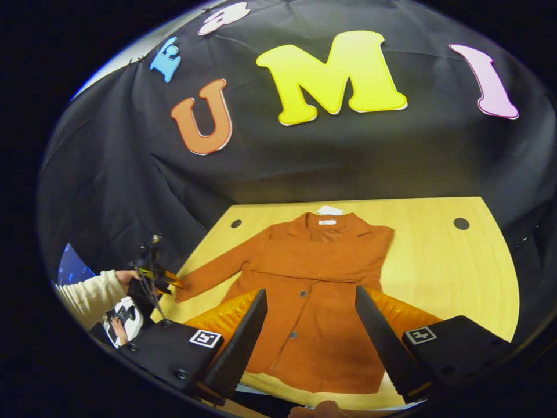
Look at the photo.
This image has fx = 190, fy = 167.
Is distance camera to the spot at <299, 169> smaller than 30 cm? Answer in JSON.
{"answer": false}
What's the depth to the spot at <191, 176>, in cm? Answer in JSON.
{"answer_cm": 80.8}
I need to know which of the spot at <384, 240> and the spot at <190, 183> is farther from the camera. Answer in JSON.
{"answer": "spot at <190, 183>"}
Need depth of the spot at <217, 105> from the camera. Give it in cm. Answer in JSON.
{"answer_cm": 50.7}
